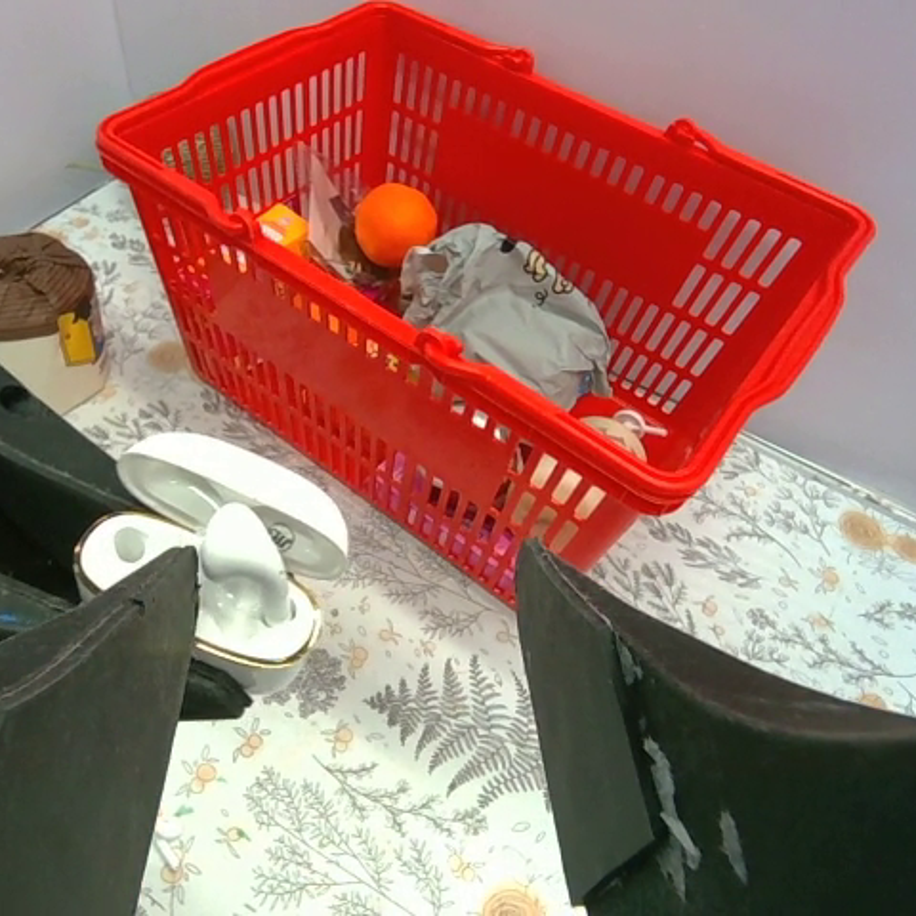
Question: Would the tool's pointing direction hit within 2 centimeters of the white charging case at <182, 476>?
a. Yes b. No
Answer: b

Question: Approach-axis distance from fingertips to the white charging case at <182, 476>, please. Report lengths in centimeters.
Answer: 1.8 centimeters

